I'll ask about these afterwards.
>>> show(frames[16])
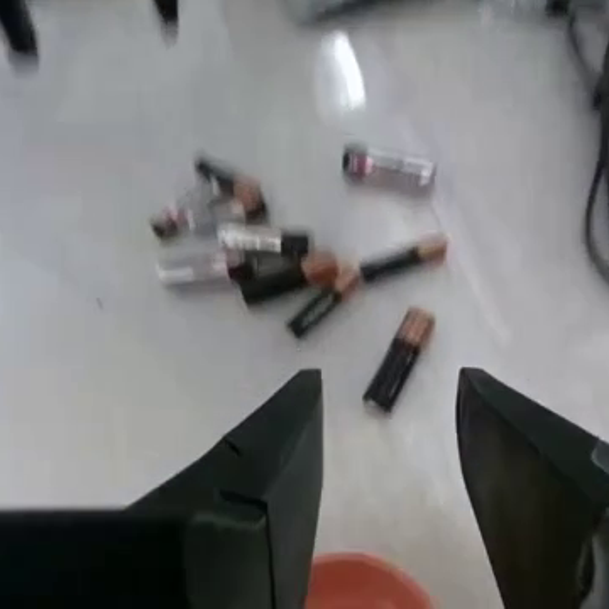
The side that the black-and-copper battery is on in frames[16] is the right.
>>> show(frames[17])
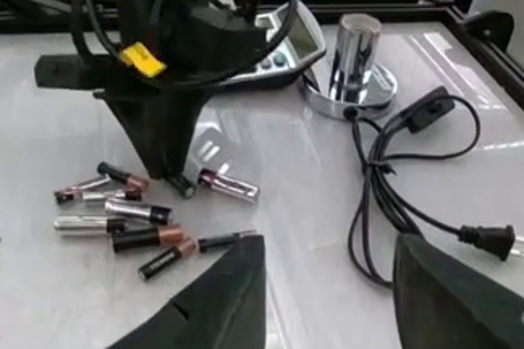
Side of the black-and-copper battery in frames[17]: left.
